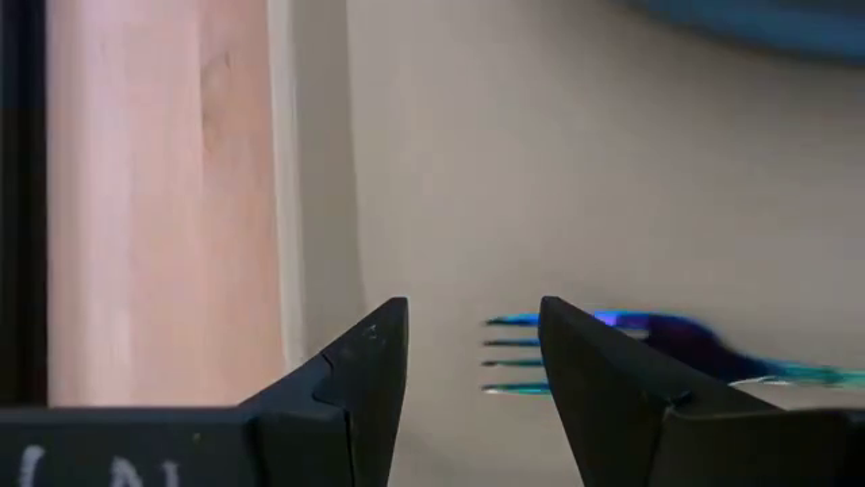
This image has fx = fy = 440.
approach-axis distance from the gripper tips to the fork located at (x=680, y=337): 0.6 inches.
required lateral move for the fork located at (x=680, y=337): Right.
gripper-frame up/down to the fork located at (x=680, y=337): 0.5 inches down.
